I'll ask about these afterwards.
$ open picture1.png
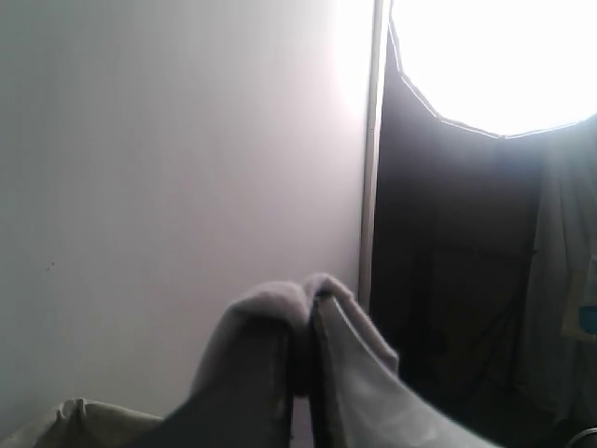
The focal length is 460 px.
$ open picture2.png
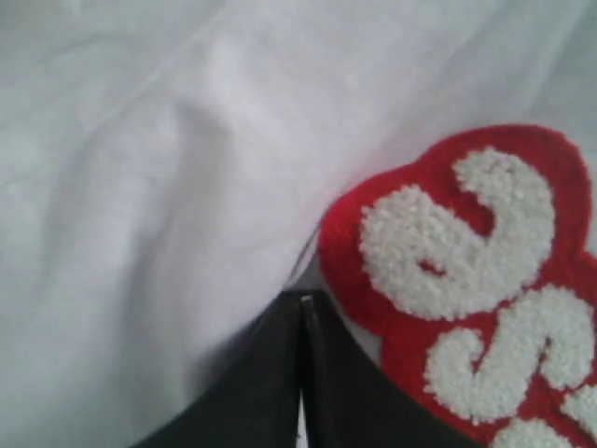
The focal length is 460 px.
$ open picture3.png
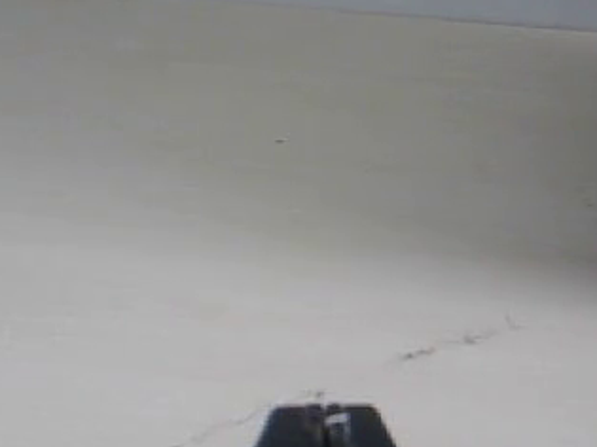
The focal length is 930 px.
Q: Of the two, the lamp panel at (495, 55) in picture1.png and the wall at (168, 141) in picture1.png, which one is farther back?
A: lamp panel
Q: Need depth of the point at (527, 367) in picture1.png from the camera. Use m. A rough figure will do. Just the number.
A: 2.4
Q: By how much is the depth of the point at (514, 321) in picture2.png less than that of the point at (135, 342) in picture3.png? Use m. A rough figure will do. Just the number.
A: 0.3
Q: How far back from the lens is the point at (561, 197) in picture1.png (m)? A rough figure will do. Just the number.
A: 2.1
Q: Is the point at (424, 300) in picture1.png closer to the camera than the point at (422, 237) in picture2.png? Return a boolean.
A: false
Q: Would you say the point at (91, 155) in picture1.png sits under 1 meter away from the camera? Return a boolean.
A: true
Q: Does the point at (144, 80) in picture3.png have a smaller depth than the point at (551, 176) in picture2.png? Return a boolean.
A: false
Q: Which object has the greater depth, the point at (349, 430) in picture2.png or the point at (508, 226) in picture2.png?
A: point at (508, 226) in picture2.png
